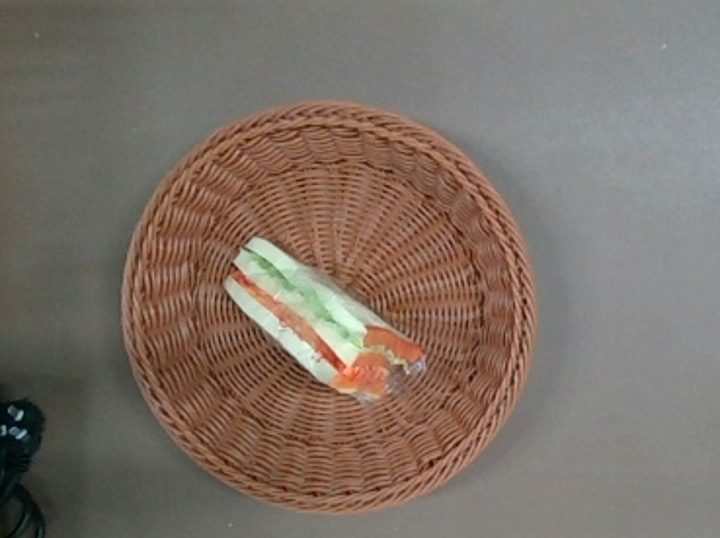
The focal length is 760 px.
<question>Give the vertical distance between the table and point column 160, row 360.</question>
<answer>4.4 cm.</answer>
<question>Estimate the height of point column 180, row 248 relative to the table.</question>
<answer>3.0 cm.</answer>
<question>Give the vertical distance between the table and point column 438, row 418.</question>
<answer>2.5 cm.</answer>
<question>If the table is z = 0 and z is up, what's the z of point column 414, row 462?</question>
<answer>3.9 cm.</answer>
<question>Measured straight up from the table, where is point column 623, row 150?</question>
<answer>0.0 cm.</answer>
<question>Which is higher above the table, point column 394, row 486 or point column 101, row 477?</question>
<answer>Point column 394, row 486.</answer>
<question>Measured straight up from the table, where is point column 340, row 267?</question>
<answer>1.6 cm.</answer>
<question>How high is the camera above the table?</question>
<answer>58.9 cm.</answer>
